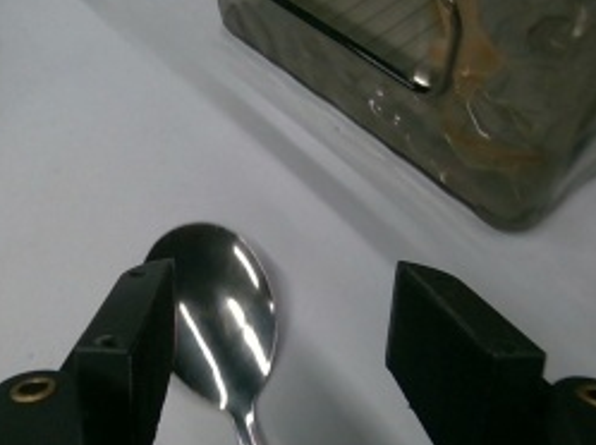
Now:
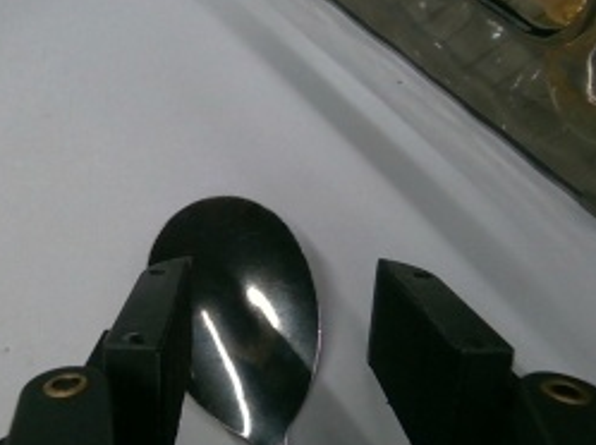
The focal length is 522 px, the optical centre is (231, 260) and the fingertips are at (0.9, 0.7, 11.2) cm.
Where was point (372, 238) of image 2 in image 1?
[317, 250]
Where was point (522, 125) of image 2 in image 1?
[429, 158]
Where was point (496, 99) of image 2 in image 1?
[410, 139]
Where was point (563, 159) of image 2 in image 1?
[461, 181]
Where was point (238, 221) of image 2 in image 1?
[208, 241]
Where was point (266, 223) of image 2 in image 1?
[231, 242]
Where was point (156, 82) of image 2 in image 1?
[144, 138]
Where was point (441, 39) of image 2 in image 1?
[364, 96]
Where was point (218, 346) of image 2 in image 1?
[198, 339]
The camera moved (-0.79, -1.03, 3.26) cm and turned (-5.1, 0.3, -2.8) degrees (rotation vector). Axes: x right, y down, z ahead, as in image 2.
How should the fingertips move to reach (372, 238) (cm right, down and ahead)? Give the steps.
In image 1: (317, 250)
Lens distortion: small
Corrected for the turn = (317, 250) rotated by (5.1, -0.3, 2.8) degrees = (316, 208)
Parallax in x = 316 - 372 = -56 px
Pixels from centre = 316 - 231 = 85 px
Depth = (focal length * move right - pixels from centre * move ahead) / parallax = (522 * (-0.79) - 85 * 3.26) / (-56) = (-412.38 - 277.1) / (-56) = -689.48 / (-56) = 12.3 cm
Right of the camera = (x - centre x) * depth / focal length = (372 - 231) * 12.3 / 522 = 3.3 cm
Down from the camera = (y - centre y) * depth / focal length = (238 - 260) * 12.3 / 522 = -0.5 cm
From the fingertips = (right, down, depth) - fingertips = (3.3, -0.5, 12.3) - (0.9, 0.7, 11.2) = (2.4, -1.2, 1.1) cm
Would closing now pinch that exact spot? maybe
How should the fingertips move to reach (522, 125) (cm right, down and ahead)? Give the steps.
In image 1: (429, 158)
Lens distortion: small
Corrected for the turn = (429, 158) rotated by (5.1, -0.3, 2.8) degrees = (436, 119)
Parallax in x = 436 - 522 = -86 px
Pixels from centre = 436 - 231 = 205 px
Depth = (focal length * move right - pixels from centre * move ahead) / parallax = (522 * (-0.79) - 205 * 3.26) / (-86) = (-412.38 - 668.3) / (-86) = -1080.68 / (-86) = 12.6 cm
Right of the camera = (x - centre x) * depth / focal length = (522 - 231) * 12.6 / 522 = 7.0 cm
Down from the camera = (y - centre y) * depth / focal length = (125 - 260) * 12.6 / 522 = -3.3 cm
From the fingertips = (right, down, depth) - fingertips = (7.0, -3.3, 12.6) - (0.9, 0.7, 11.2) = (6.1, -4.0, 1.4) cm
Would closing now pinch that exact spot? no
